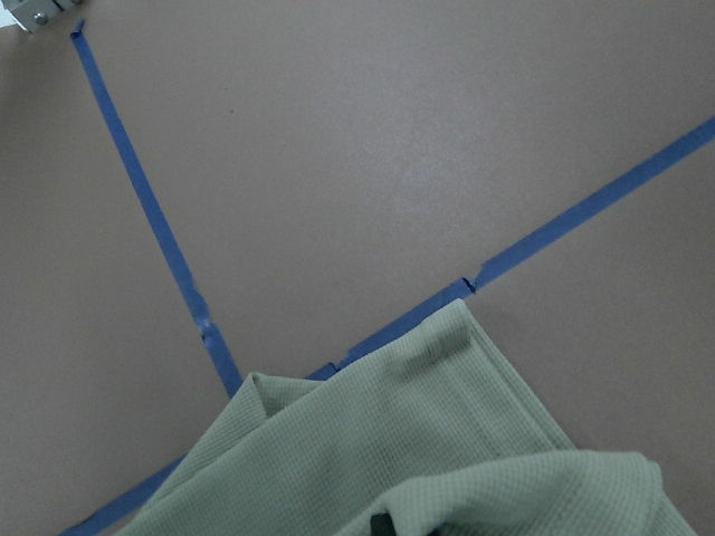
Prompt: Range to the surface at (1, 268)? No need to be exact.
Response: About 33 centimeters

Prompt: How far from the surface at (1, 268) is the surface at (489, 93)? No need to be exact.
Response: About 32 centimeters

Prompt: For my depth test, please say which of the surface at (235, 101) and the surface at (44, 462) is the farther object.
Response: The surface at (235, 101)

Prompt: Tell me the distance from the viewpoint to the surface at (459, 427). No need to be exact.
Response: About 23 centimeters

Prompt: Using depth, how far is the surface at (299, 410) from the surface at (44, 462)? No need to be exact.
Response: About 14 centimeters

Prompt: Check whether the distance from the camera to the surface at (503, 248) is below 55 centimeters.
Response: Yes

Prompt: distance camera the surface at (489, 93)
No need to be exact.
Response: About 30 centimeters

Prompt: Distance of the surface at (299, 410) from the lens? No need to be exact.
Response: About 23 centimeters

